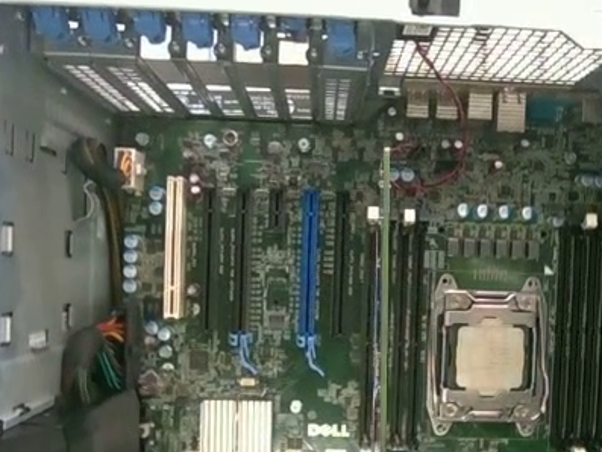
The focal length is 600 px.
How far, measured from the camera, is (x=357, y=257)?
14.82 inches

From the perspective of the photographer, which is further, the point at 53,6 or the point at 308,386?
the point at 308,386

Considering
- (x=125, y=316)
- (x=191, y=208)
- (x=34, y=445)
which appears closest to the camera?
(x=34, y=445)

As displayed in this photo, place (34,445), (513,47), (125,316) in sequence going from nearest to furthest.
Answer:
(34,445), (513,47), (125,316)

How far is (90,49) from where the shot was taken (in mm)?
280

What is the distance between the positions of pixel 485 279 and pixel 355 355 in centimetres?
9.6

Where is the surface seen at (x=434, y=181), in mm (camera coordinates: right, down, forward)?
(85, -28, 378)

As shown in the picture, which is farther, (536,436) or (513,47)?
(536,436)

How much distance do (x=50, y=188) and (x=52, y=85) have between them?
0.162ft

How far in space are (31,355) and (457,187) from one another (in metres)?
0.258

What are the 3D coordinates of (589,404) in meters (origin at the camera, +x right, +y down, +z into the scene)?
(0.186, 0.115, 0.361)

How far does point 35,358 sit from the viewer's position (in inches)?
11.23

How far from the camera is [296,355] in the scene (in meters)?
0.373

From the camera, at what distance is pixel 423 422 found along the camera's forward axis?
1.200 feet

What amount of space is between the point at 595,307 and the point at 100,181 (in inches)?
12.03

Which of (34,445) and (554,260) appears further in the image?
(554,260)

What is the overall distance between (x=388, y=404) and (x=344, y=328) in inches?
2.19

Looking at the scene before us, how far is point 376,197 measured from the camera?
1.243 feet

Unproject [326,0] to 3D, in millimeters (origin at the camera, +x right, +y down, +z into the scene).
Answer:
(10, -85, 234)

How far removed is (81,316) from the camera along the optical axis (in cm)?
34.0

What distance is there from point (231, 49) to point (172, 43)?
0.084ft

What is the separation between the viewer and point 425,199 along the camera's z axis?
0.378 m

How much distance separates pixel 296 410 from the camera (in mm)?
369
